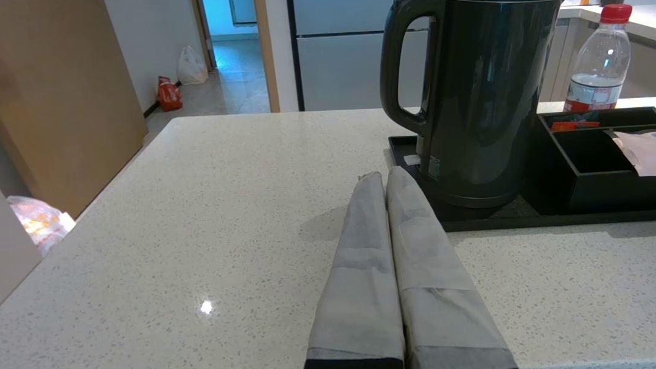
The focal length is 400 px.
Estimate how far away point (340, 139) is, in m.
0.69
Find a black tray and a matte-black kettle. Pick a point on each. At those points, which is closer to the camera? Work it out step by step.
Black tray: at (530, 212), depth: about 50.1 cm
Matte-black kettle: at (492, 18), depth: about 38.8 cm
Depths: 38.8 < 50.1
Answer: matte-black kettle
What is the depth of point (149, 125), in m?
3.30
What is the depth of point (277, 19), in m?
1.87
